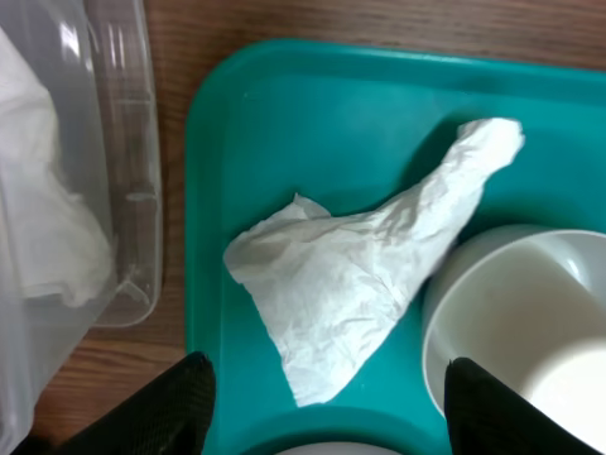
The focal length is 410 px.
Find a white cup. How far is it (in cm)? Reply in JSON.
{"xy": [548, 305], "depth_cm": 16.9}
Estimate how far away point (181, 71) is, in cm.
19.7
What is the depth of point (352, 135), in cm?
20.7
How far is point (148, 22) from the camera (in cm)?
18.9
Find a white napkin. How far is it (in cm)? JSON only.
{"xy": [332, 272], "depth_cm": 21.0}
